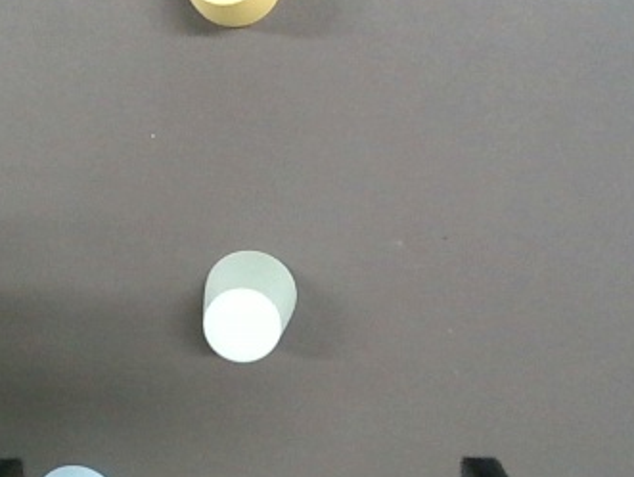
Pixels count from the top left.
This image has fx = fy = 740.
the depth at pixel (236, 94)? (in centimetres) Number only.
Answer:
58.2
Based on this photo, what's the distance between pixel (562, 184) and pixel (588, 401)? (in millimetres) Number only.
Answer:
188
